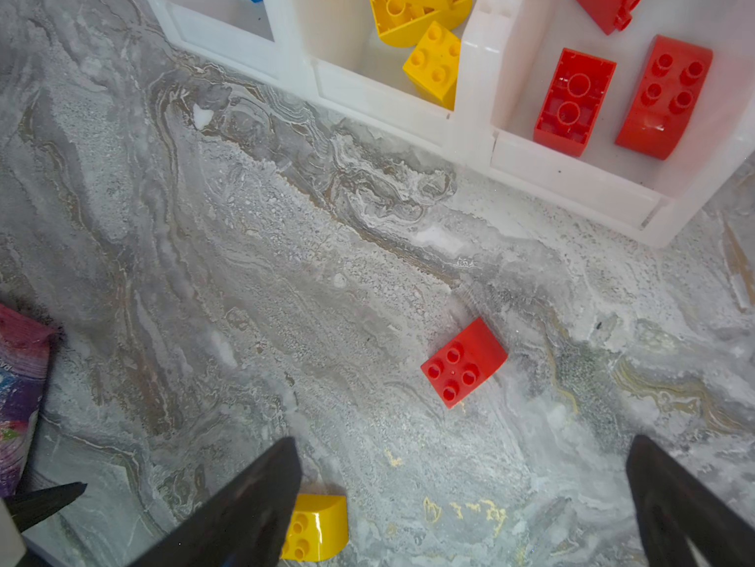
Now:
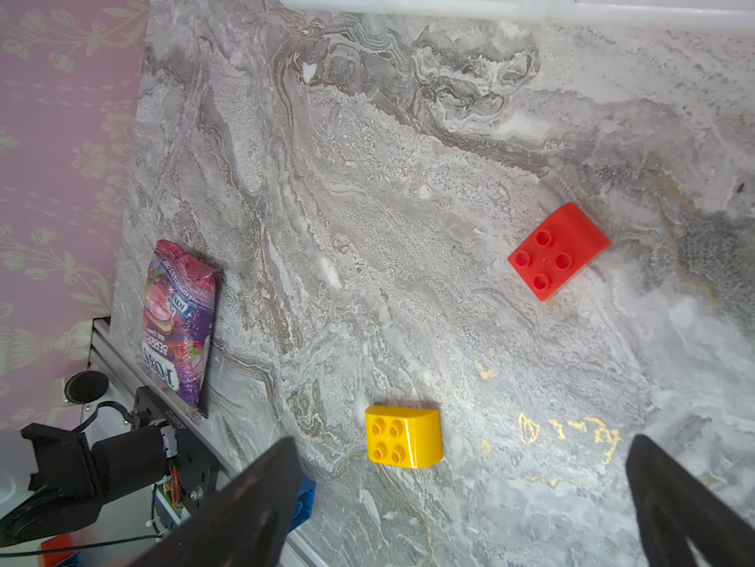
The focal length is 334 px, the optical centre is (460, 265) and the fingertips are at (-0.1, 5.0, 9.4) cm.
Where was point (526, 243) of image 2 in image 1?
[438, 357]
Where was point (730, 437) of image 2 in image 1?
[582, 512]
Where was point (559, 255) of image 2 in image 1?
[466, 373]
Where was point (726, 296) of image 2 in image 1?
[585, 406]
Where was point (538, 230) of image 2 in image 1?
[448, 347]
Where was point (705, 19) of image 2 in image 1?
[581, 211]
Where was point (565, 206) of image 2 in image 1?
[473, 323]
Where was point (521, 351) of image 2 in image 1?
[427, 442]
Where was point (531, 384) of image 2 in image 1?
[436, 471]
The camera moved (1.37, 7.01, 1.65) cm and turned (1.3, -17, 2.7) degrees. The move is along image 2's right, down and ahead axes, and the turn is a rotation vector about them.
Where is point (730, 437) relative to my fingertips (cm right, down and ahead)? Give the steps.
Match in image 1: (582, 512)
Lens distortion: small, but non-square pixels can throw off triangulation
Depth ≈ 16.2 cm
Right of the camera ≈ 13.1 cm
Down from the camera ≈ 7.8 cm
Offset = (right, down, depth) - fingertips = (13.1, 7.8, 16.2) - (-0.1, 5.0, 9.4) = (13.2, 2.8, 6.8) cm
Would the fingertips close on that exact spot? no
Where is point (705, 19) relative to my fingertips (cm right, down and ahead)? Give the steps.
Match in image 1: (581, 211)
Lens distortion: small
Corrected for the turn = (581, 211) rotated by (-1.3, 17, -2.7) degrees = (707, 201)
Parallax in y = 201 - 19 = 182 px
Pixels from centre = 201 - 265 = -64 px
Depth = (focal length * move down - pixels from centre * move ahead) / parallax = (334 * 7.01 - (-64) * 1.65) / 182 = (2341.34 - (-105.6)) / 182 = 2446.94 / 182 = 13.4 cm
Right of the camera ≈ 9.9 cm
Down from the camera ≈ -9.2 cm
Offset = (right, down, depth) - fingertips = (9.9, -9.2, 13.4) - (-0.1, 5.0, 9.4) = (10.0, -14.2, 4.0) cm
Would the fingertips close on that exact spot? no
